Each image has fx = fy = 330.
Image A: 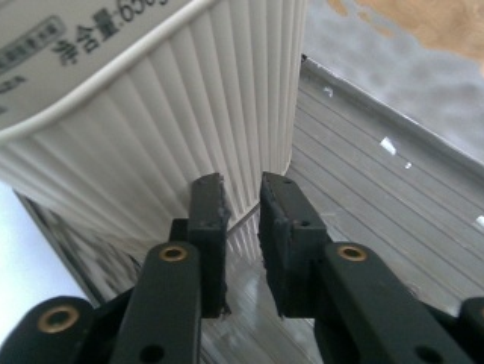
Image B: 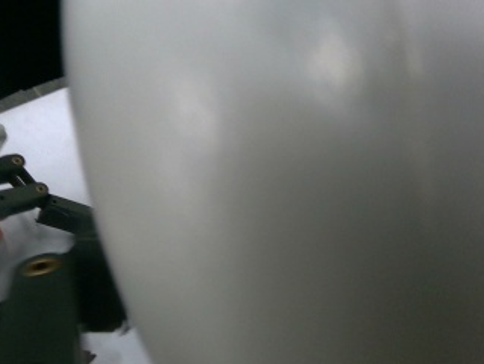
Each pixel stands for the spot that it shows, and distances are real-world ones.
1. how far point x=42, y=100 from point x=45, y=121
3.2 centimetres
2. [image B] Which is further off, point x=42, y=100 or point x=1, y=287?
point x=42, y=100
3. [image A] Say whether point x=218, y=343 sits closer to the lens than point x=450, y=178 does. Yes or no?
yes
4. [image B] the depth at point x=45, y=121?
28.8 centimetres
